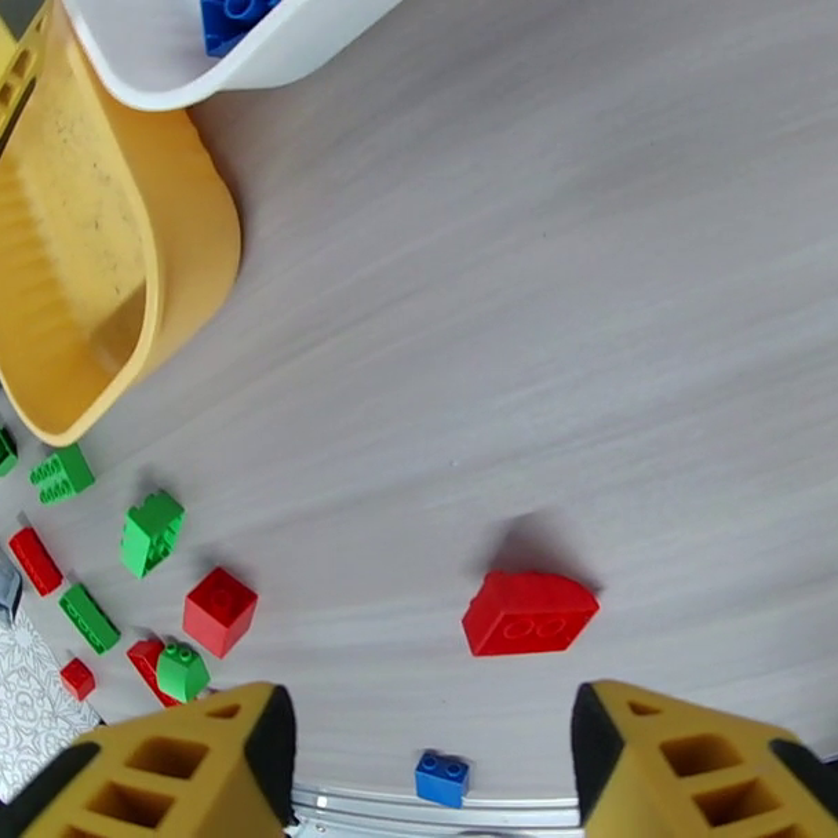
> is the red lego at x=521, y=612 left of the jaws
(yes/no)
No.
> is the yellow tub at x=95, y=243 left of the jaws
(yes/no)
Yes.
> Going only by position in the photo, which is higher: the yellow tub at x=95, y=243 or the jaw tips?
The yellow tub at x=95, y=243.
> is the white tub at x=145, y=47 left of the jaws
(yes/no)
Yes.
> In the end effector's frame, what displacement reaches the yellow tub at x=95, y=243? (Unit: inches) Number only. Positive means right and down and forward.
[-7.2, -2.1, 8.3]
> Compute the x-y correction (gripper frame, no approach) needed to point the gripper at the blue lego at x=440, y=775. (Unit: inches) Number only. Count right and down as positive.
[-0.1, 9.7]
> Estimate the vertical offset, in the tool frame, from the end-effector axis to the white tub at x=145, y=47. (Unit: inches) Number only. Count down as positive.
-5.4
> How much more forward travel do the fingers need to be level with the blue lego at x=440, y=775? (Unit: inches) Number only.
4.6
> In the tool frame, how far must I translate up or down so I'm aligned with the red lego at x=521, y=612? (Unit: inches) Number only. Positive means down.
3.0
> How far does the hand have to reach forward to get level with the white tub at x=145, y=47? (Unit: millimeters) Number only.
143
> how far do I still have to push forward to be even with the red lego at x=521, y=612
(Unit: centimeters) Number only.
9.8
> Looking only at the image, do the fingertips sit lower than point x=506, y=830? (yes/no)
No.
